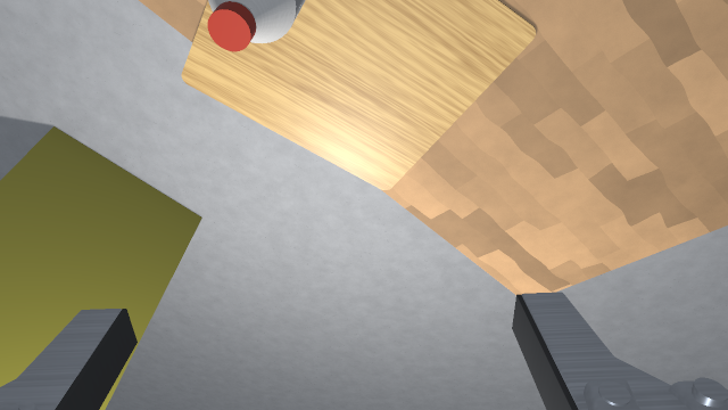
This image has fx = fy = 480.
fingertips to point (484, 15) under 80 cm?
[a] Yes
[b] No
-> a
